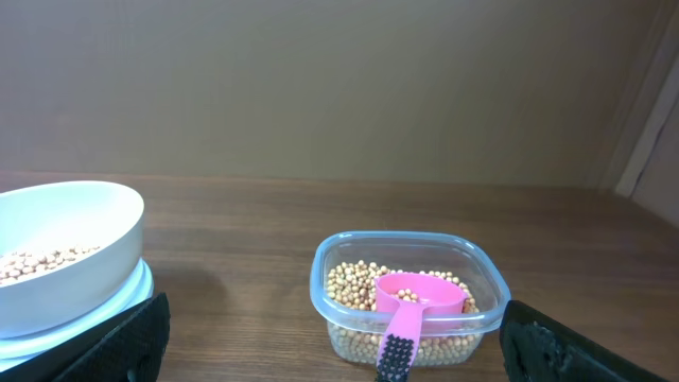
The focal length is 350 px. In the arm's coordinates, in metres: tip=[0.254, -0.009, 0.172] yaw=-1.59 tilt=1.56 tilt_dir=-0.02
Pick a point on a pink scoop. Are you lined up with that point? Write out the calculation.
Pink scoop: at (401, 329)
Where the gripper would land, going straight down: below the image
Offset right in the image ≈ 0.046 m
Offset up in the image ≈ 0.091 m
Image right, in the arm's axes = (cos(yaw), sin(yaw)) = (cos(-1.59), sin(-1.59)) = (-0.019, -1.000)
Image up, in the arm's axes = (-sin(yaw), cos(yaw)) = (1.000, -0.019)
Move = offset right × image right + offset up × image up = 0.046 × (-0.019, -1.000) + 0.091 × (1.000, -0.019) = (0.090, -0.048) m
Target = tip + move = (0.254, -0.009) + (0.090, -0.048) = (0.344, -0.057) m
Distance to move = √(0.090² + (-0.048)²) = 0.102 m
Lined up (within 0.02 m)? 0.102 ≥ 0.02, so no
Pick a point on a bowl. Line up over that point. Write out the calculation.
Bowl: at (57, 215)
Where the gripper would land, going straight down: below the image
Offset right in the image ≈ -0.280 m
Offset up in the image ≈ 0.230 m
Image right, in the arm's axes = (cos(yaw), sin(yaw)) = (cos(-1.59), sin(-1.59)) = (-0.019, -1.000)
Image up, in the arm's axes = (-sin(yaw), cos(yaw)) = (1.000, -0.019)
Move = offset right × image right + offset up × image up = -0.280 × (-0.019, -1.000) + 0.230 × (1.000, -0.019) = (0.235, 0.276) m
Target = tip + move = (0.254, -0.009) + (0.235, 0.276) = (0.489, 0.267) m
Distance to move = √(0.235² + 0.276²) = 0.362 m
Lined up before the move (within 0.02 m)? 0.362 ≥ 0.02, so no
